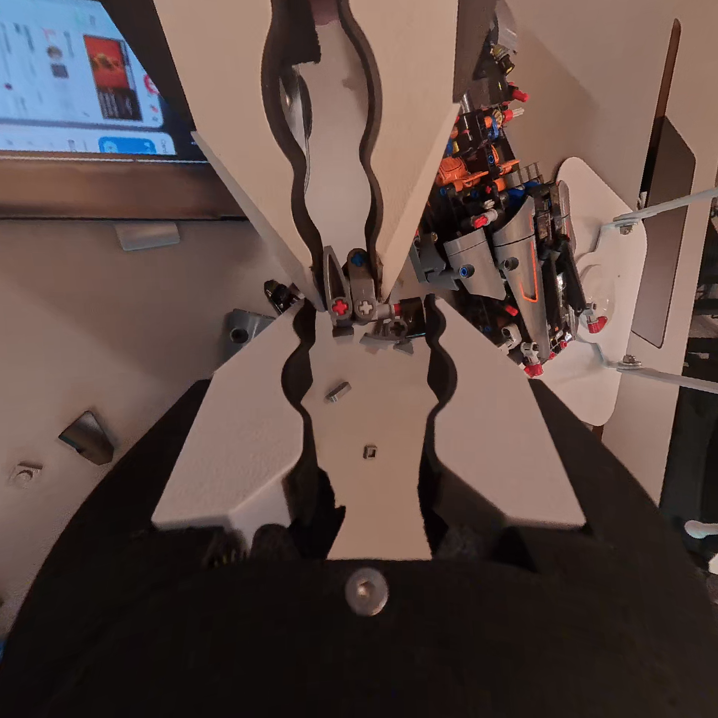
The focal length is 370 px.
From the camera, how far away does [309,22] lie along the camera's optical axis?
102 millimetres

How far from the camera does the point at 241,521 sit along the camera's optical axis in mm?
65

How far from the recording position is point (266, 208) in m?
0.10

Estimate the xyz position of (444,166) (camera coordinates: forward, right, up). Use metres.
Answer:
(0.230, 0.056, 0.127)

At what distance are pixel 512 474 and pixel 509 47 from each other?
26.3 centimetres

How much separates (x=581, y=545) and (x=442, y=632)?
28mm

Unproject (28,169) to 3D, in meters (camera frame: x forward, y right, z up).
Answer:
(0.140, -0.126, 0.073)

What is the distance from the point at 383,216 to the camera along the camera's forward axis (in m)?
0.10

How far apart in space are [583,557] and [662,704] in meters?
0.02

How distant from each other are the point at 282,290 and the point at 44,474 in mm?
131

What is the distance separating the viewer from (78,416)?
16.8 cm

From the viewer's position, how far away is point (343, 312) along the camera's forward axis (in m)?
0.11

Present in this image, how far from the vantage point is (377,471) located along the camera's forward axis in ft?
0.81

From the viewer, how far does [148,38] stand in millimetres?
78

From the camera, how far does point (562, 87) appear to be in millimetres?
306

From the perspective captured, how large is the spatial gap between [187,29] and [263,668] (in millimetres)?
115

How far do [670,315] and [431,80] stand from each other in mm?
502

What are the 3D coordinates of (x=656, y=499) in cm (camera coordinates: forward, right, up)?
(44.4, 36.0, -16.7)
